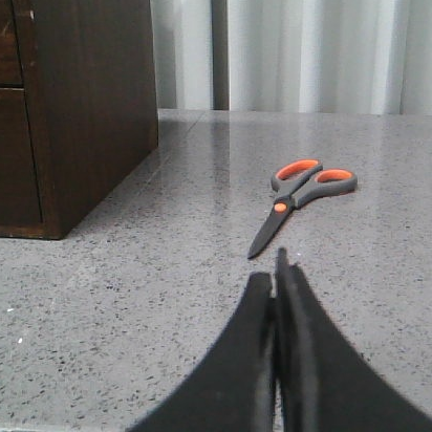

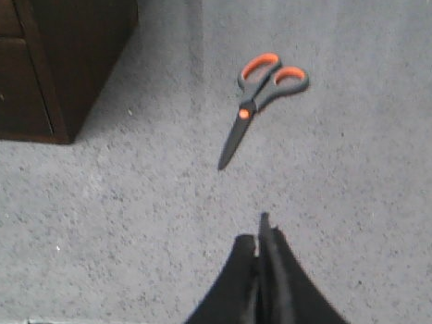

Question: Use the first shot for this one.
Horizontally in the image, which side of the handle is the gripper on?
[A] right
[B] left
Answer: B

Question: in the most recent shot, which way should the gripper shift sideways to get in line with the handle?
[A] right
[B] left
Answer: A

